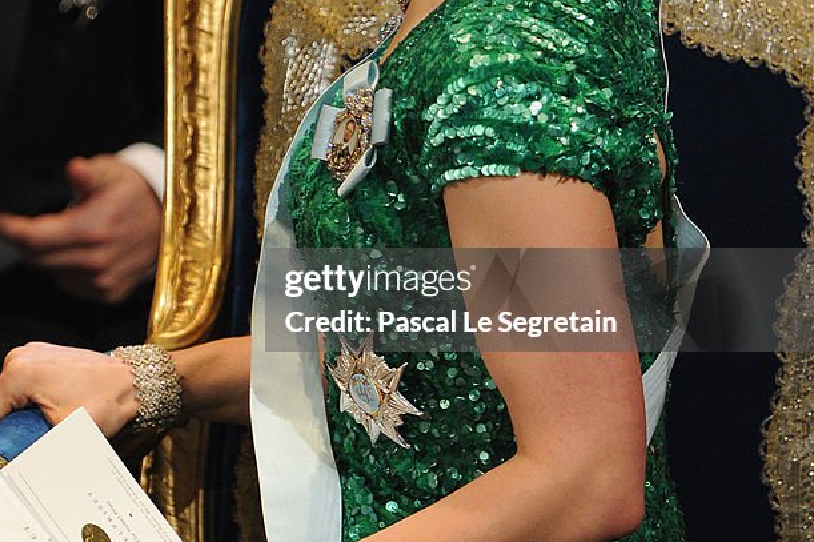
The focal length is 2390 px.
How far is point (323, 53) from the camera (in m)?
1.82
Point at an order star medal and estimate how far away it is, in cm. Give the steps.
Position in the image: (372, 392)
Opposite edges: (343, 338), (407, 449)
Size in pixels = √((407 - 343)² + (449 - 338)²) = 128 px
Actual size ≈ 8.2 cm
Distance from the camera = focal length × actual size / size in pixels = 2390 × 8.2 / 128 = 153.1 cm
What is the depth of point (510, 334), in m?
1.37
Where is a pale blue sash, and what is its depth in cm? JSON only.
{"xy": [311, 445], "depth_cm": 162.8}
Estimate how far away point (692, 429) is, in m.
1.73
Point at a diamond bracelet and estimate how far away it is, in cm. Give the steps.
Position in the image: (152, 388)
Opposite edges: (141, 346), (165, 430)
Size in pixels = √((165 - 141)² + (430 - 346)²) = 87 px
Actual size ≈ 6.4 cm
Distance from the camera = focal length × actual size / size in pixels = 2390 × 6.4 / 87 = 175.8 cm
